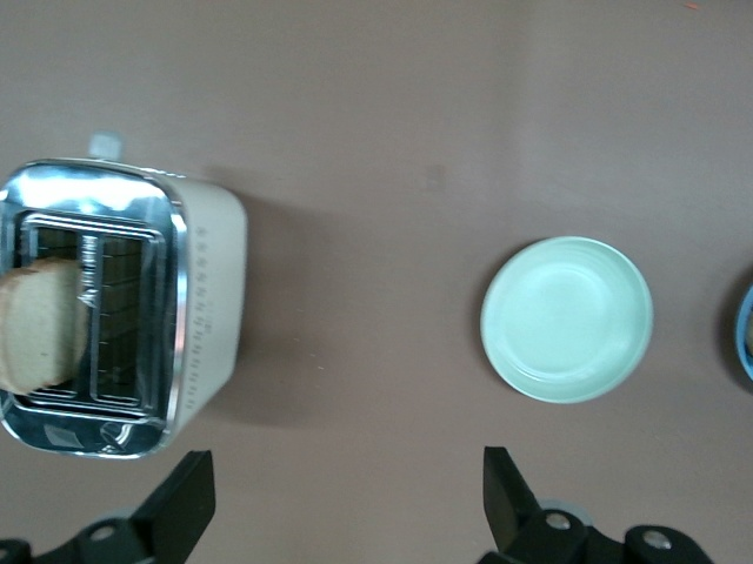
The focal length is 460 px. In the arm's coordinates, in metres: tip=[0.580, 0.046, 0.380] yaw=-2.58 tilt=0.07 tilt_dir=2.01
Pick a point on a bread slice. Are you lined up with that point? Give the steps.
Bread slice: pixel (42, 314)
Where the gripper would land: (374, 288)
Error right in the image ≈ -0.253 m
Error up in the image ≈ 0.017 m (measured in the arm's xy plane; from this camera angle, the point appears below the landing spot)
Image right, in the arm's axes = (cos(yaw), sin(yaw)) = (cos(-2.58), sin(-2.58)) = (-0.846, -0.533)
Image up, in the arm's axes = (-sin(yaw), cos(yaw)) = (0.533, -0.846)
Move = error right × image right + error up × image up = -0.253 × (-0.846, -0.533) + 0.017 × (0.533, -0.846) = (0.223, 0.120) m
Target = tip + move = (0.580, 0.046) + (0.223, 0.120) = (0.803, 0.166) m
Length of the move = √(0.223² + 0.120²) = 0.253 m
Lined up (within 0.02 m)? 0.253 ≥ 0.02, so no
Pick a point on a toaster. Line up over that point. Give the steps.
Toaster: pixel (155, 237)
Where the gripper would land: (374, 288)
Error right in the image ≈ -0.165 m
Error up in the image ≈ 0.073 m
Image right, in the arm's axes = (cos(yaw), sin(yaw)) = (cos(-2.58), sin(-2.58)) = (-0.846, -0.533)
Image up, in the arm's axes = (-sin(yaw), cos(yaw)) = (0.533, -0.846)
Move = error right × image right + error up × image up = -0.165 × (-0.846, -0.533) + 0.073 × (0.533, -0.846) = (0.178, 0.026) m
Target = tip + move = (0.580, 0.046) + (0.178, 0.026) = (0.758, 0.072) m
Length of the move = √(0.178² + 0.026²) = 0.180 m
Already lined up (within 0.02 m)? 0.180 ≥ 0.02, so no
